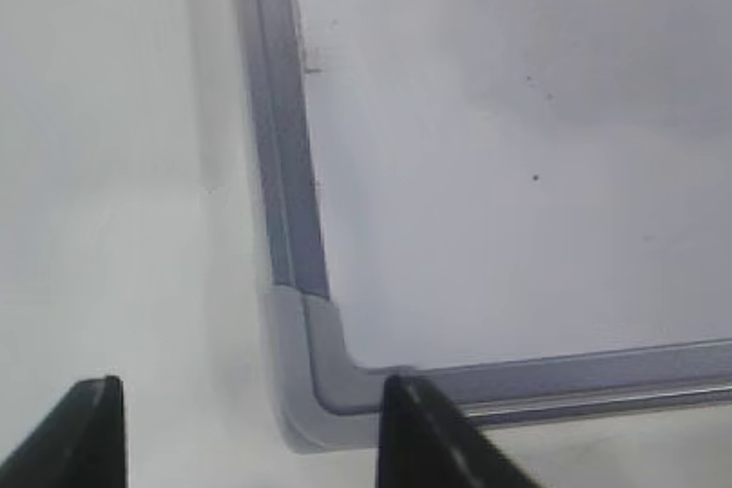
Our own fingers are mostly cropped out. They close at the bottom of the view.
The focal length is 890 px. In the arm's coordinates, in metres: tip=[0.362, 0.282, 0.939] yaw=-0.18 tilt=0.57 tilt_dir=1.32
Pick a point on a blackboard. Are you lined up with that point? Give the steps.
Blackboard: at (301, 365)
Spot straight below the gripper: (226, 426)
Gap right in the image ≈ 0.021 m
Gap up in the image ≈ 0.018 m
Image right, in the arm's axes = (cos(yaw), sin(yaw)) = (cos(-0.18), sin(-0.18)) = (0.984, -0.179)
Image up, in the arm's axes = (-sin(yaw), cos(yaw)) = (0.179, 0.984)
Move = gap right · image right + gap up · image up = 0.021 · (0.984, -0.179) + 0.018 · (0.179, 0.984) = (0.024, 0.014) m
Goal = tip + move = (0.362, 0.282) + (0.024, 0.014) = (0.386, 0.296) m
Length of the move = √(0.024² + 0.014²) = 0.028 m
Lined up (within 0.02 m)? 0.028 ≥ 0.02, so no
